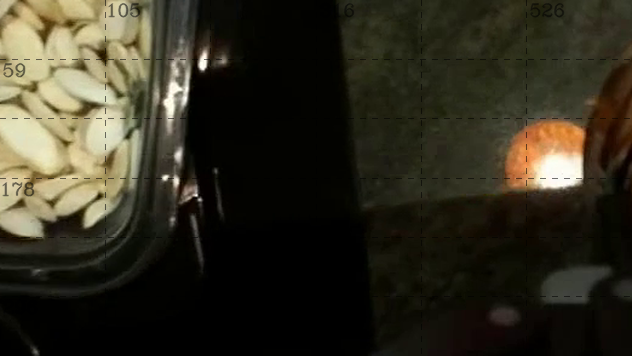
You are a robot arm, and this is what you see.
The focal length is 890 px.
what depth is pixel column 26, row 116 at 291mm.
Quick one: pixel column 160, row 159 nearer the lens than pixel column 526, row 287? Yes.
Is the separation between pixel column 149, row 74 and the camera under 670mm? Yes.
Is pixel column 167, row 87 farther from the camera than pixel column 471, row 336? Yes.
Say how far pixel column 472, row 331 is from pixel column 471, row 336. 1mm.
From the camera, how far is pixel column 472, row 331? 115mm.
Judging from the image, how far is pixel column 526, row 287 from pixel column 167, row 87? 220mm.
